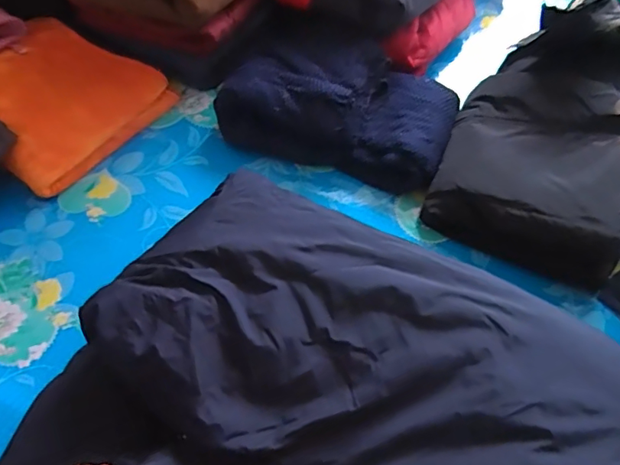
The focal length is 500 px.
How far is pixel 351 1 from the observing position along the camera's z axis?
881 mm

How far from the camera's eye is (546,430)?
51.0 cm

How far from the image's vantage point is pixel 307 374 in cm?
54.7

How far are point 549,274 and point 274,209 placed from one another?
1.410ft

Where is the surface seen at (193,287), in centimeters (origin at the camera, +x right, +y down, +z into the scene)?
(-13.1, 6.1, 56.4)

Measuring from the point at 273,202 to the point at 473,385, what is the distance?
32.3 centimetres

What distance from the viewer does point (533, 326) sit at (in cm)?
56.9

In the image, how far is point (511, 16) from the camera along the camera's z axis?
1.140 metres

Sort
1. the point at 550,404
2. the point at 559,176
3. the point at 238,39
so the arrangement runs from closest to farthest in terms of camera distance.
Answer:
the point at 550,404 < the point at 559,176 < the point at 238,39

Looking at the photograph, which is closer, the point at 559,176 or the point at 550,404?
the point at 550,404

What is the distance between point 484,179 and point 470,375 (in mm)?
323

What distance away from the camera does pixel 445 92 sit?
34.09 inches

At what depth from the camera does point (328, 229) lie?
0.616 m

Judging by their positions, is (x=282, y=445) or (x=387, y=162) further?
(x=387, y=162)

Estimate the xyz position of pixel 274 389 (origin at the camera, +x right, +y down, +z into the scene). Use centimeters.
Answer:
(-3.8, 16.9, 54.2)

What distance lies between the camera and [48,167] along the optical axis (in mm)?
776

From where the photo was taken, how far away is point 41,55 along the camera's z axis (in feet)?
2.954

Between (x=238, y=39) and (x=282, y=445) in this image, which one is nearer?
(x=282, y=445)

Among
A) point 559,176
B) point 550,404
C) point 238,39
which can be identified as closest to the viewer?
point 550,404

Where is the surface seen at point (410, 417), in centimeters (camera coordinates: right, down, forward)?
(10.7, 19.8, 53.9)

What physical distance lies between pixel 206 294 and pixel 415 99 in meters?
0.498

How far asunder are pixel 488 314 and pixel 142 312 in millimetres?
384

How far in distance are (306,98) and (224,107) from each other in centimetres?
14.9
